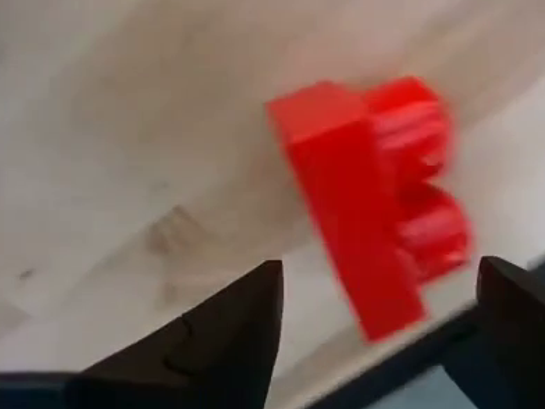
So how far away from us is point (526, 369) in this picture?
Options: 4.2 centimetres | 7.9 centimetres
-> 7.9 centimetres
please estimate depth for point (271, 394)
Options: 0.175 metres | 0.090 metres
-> 0.175 metres
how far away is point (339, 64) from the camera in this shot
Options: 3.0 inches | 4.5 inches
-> 4.5 inches
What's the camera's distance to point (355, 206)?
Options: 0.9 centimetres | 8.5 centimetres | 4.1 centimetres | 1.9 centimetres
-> 8.5 centimetres
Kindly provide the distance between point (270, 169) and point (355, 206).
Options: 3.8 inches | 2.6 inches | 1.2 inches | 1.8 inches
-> 1.8 inches
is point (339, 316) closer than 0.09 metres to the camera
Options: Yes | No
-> No
